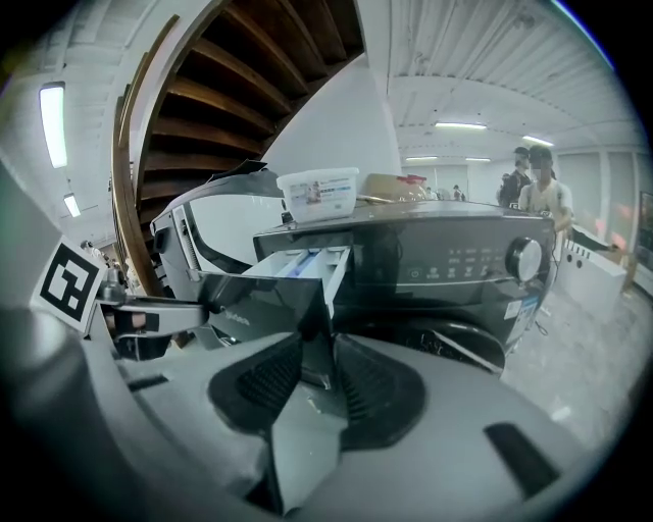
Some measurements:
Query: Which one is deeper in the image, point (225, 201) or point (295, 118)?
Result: Point (295, 118).
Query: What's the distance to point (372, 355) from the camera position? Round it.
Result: That's 0.07 meters.
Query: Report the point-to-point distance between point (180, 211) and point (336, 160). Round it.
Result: That's roughly 1.44 meters.
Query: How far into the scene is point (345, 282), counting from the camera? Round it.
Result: Point (345, 282) sits about 0.24 meters away.
